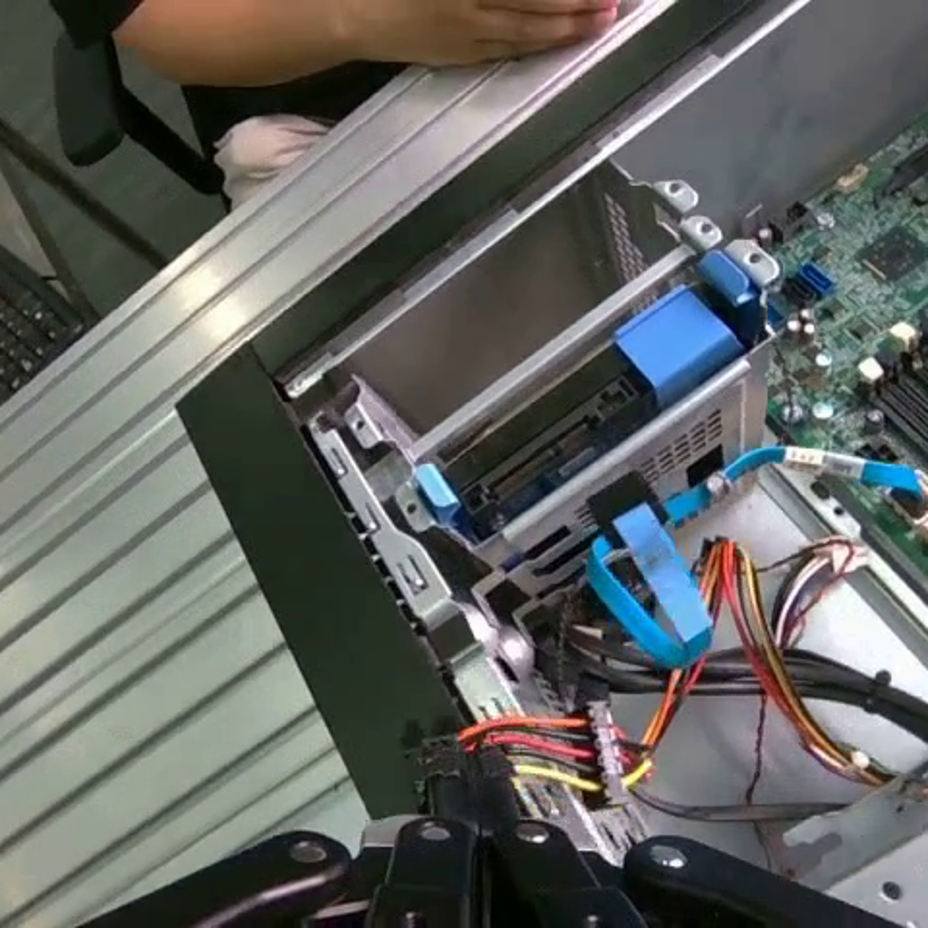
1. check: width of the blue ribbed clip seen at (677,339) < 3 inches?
yep
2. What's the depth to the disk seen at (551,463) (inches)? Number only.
9.3
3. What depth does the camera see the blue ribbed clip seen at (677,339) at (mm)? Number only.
225
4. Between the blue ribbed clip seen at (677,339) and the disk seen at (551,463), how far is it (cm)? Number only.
5.2
